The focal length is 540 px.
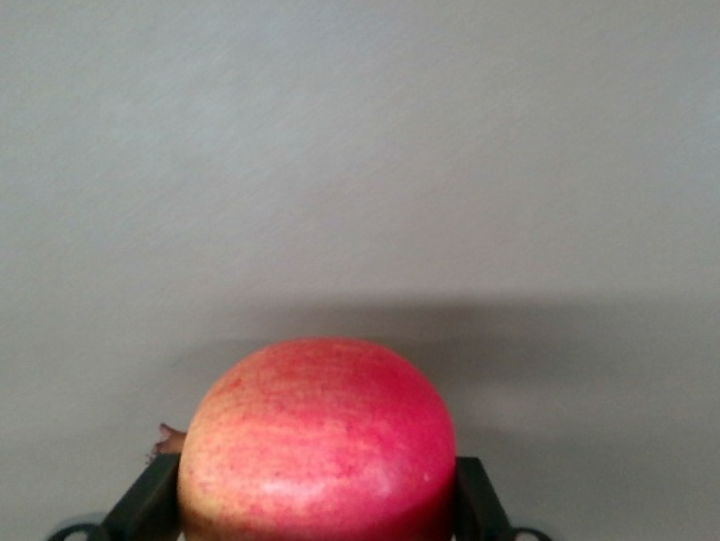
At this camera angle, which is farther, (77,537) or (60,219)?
(60,219)

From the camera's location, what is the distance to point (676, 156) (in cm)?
18.8

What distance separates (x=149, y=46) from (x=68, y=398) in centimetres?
12.8

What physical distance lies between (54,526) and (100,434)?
0.040 m

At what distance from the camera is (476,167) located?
0.188 metres

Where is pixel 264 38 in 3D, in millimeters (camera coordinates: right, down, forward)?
(-32, -79, 183)

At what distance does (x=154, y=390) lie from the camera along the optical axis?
7.60 inches

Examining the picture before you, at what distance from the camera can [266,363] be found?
14.4 centimetres

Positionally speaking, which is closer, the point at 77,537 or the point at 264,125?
the point at 77,537

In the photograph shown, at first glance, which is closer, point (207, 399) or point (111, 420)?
point (207, 399)

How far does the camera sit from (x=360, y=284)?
191mm

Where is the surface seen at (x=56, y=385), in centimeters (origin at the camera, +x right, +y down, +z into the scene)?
(-11.0, 4.2, 19.2)

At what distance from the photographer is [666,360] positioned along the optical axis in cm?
19.4

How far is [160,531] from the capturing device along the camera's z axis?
133 mm

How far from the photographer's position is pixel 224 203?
0.615 feet

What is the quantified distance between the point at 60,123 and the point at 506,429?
191mm

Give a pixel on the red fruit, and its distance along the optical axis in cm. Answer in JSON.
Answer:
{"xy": [316, 472], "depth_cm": 12.2}

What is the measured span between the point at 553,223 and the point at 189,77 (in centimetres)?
13.6
